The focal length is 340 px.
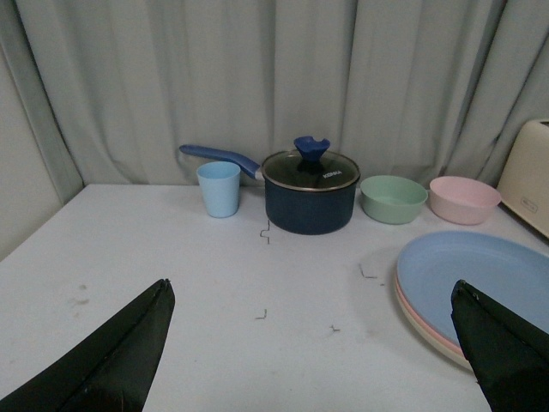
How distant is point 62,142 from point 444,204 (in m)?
0.71

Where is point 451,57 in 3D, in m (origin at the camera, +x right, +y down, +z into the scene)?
(0.293, -0.254, 0.561)

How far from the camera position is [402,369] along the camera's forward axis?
0.36m

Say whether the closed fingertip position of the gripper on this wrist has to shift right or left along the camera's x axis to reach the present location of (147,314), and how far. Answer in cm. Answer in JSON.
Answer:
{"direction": "left", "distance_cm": 4.0}

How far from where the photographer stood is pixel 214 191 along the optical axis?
0.59 metres

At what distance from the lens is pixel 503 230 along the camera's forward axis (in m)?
0.59

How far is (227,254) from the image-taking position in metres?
0.53

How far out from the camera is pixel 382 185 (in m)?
0.66

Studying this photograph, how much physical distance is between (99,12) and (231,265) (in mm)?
443

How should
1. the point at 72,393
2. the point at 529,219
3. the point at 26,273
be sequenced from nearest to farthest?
the point at 72,393
the point at 26,273
the point at 529,219

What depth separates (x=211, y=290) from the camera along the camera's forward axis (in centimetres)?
46.6

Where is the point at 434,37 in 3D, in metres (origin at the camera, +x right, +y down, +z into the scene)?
(0.258, -0.279, 0.546)

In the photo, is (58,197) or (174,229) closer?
(174,229)

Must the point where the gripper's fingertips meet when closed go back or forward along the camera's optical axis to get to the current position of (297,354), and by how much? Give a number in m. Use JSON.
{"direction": "forward", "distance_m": 0.278}

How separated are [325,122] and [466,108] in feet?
0.85

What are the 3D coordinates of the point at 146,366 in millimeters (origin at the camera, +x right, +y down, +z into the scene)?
(-32, 39, 85)

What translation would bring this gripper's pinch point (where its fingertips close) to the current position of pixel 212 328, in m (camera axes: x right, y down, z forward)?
(-0.084, 0.120, 0.309)

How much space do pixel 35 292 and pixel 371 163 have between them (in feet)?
1.93

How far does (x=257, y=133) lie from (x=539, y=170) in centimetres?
48.2

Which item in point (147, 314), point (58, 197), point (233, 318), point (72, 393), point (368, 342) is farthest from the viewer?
point (58, 197)

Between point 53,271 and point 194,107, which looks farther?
point 194,107

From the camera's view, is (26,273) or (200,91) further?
(200,91)

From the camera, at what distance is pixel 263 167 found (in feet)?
1.93

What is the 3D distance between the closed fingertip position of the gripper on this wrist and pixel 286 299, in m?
0.36

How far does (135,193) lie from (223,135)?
22.6cm

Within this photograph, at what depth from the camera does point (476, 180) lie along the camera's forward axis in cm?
64.4

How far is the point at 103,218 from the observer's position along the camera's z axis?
2.025ft
